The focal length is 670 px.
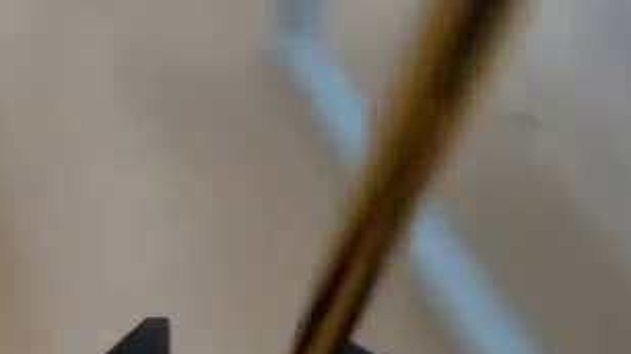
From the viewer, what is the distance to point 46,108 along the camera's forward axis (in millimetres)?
208

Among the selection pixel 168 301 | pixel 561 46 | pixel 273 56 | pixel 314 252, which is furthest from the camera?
pixel 561 46

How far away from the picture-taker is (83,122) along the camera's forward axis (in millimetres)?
207

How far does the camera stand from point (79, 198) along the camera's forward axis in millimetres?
187

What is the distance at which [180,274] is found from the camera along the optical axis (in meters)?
0.177

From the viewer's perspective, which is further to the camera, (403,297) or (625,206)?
(625,206)

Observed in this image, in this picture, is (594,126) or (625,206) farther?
(594,126)

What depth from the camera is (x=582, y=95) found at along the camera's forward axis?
0.268m

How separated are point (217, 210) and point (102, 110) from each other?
0.180 ft

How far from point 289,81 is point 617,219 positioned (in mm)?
112

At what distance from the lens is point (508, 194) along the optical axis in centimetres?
22.5

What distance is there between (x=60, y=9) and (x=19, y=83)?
0.142 ft

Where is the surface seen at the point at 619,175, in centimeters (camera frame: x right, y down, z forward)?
(9.7, 0.1, 24.3)

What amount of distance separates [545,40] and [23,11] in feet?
0.661

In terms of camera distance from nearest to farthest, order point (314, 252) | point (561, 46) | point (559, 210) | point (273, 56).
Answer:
1. point (314, 252)
2. point (559, 210)
3. point (273, 56)
4. point (561, 46)

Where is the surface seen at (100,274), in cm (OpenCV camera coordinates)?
(-5.8, 2.6, 17.1)

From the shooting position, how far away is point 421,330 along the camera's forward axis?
0.601ft

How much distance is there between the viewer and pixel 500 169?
232 mm

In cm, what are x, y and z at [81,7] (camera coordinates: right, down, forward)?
(-8.8, -6.5, 24.5)

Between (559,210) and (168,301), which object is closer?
(168,301)

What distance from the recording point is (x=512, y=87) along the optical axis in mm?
264

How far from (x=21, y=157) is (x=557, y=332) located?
16.0 cm
